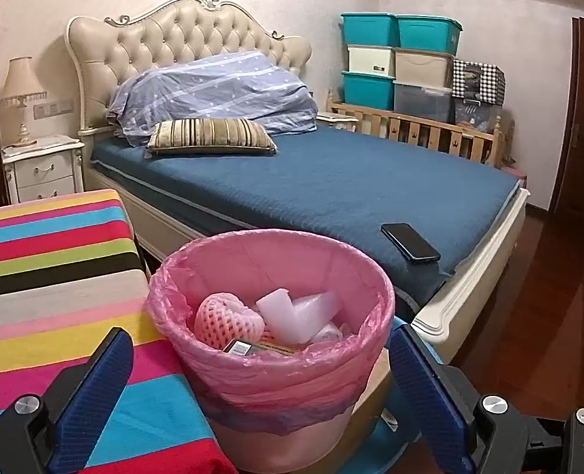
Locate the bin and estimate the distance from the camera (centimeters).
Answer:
(277, 319), 38.1 centimeters

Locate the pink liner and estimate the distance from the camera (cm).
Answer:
(167, 296), 30.7 cm

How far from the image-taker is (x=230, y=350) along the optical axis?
1.048 feet

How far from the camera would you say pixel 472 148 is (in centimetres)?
266.2

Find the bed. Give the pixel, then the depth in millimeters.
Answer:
[318, 186], 1130 millimeters

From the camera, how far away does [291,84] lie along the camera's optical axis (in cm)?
212.1

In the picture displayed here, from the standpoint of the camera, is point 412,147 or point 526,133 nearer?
point 412,147

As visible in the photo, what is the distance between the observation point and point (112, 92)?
1.800 meters

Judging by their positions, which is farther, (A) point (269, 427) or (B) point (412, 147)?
(B) point (412, 147)

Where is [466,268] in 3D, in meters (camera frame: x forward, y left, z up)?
(0.893, -0.478, -0.085)

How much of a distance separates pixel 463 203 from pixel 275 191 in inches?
25.12

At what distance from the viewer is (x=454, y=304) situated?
74.3 centimetres

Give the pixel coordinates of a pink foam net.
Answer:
[228, 316]

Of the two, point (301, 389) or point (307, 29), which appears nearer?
point (301, 389)

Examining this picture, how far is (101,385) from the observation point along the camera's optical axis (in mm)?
86

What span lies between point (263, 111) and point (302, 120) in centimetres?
37.6

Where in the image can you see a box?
[318, 469]

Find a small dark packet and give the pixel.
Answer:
[239, 349]

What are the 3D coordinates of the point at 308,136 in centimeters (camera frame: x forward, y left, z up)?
(209.2, -10.6, 60.2)

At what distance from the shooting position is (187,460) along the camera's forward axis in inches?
7.31

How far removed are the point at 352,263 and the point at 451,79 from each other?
3021 mm

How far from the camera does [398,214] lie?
3.133ft

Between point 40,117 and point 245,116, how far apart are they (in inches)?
48.63
